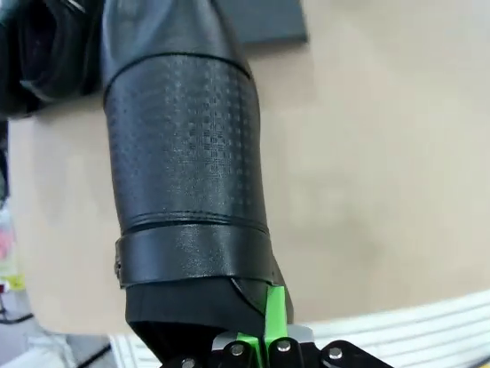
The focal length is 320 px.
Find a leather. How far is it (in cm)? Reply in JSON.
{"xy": [181, 104], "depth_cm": 11.5}
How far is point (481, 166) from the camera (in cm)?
37.3
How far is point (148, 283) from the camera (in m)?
0.116
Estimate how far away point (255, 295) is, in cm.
12.4
